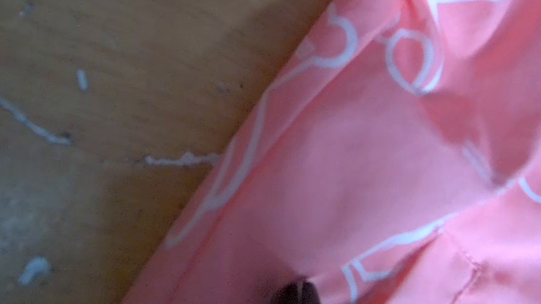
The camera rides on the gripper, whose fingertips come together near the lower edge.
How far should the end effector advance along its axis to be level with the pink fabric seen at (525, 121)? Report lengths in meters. about 0.023 m
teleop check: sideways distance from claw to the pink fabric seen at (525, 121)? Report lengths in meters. 0.071 m right
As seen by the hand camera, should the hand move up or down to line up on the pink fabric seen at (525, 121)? up
